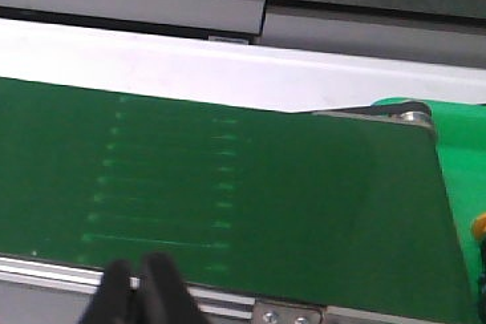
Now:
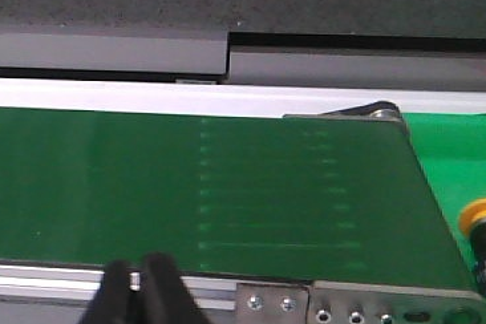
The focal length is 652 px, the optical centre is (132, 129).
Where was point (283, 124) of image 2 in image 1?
[312, 122]
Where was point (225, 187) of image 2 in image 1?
[250, 193]
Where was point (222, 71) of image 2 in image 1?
[256, 30]
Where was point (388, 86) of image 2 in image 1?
[426, 60]
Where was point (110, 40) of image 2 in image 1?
out of view
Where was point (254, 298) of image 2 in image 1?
[270, 313]
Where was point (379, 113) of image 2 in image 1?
[410, 115]
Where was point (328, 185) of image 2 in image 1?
[350, 197]
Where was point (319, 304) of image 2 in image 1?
out of view
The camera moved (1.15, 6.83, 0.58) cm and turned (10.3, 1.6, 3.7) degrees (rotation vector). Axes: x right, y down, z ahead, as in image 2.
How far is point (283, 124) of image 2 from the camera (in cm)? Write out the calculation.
Match in image 1: (312, 122)
Lens distortion: small
With the camera's turn undone = (312, 122) rotated by (-10.3, -1.6, -3.7) degrees = (298, 229)
Parallax in y = 229 − 124 = 105 px
Pixels from centre = 229 − 129 = 100 px
Depth = (focal length × move down − pixels from centre × move ahead) ÷ parallax = (652 × 6.83 − 100 × 0.58) ÷ 105 = (4453.16 − 58) ÷ 105 = 4395.16 ÷ 105 = 41.9 cm
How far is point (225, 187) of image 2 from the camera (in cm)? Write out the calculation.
Match in image 1: (250, 193)
Lens distortion: small
With the camera's turn undone = (250, 193) rotated by (-10.3, -1.6, -3.7) degrees = (243, 307)
Parallax in y = 307 − 187 = 120 px
Pixels from centre = 307 − 129 = 178 px
Depth = (focal length × move down − pixels from centre × move ahead) ÷ parallax = (652 × 6.83 − 178 × 0.58) ÷ 120 = (4453.16 − 103.24) ÷ 120 = 4349.92 ÷ 120 = 36.2 cm
